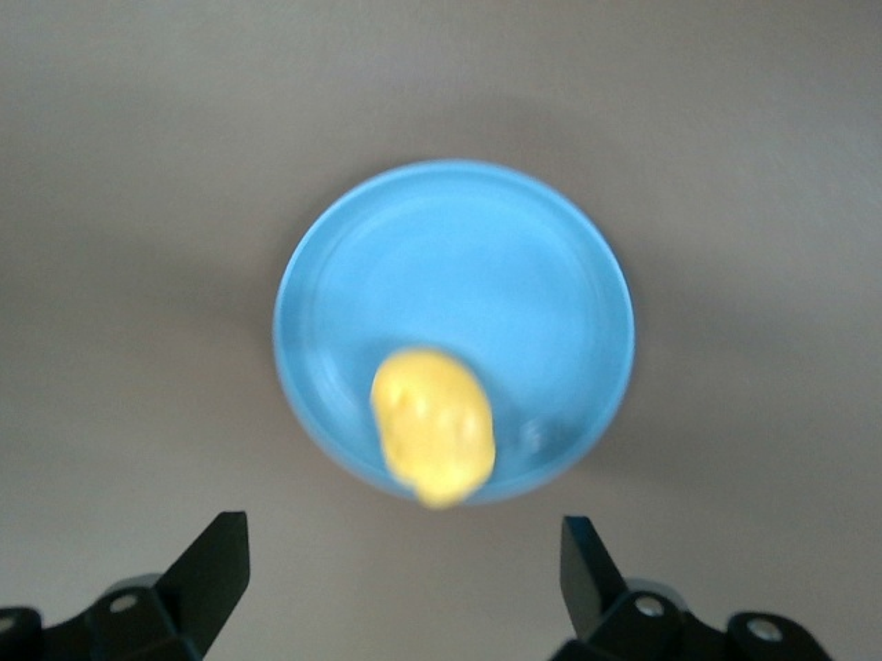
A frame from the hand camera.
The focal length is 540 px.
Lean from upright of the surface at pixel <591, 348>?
~72 deg.

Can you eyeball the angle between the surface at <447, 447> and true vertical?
~84 deg.

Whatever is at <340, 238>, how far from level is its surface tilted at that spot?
~28 deg.

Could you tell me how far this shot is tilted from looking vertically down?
~19 deg.

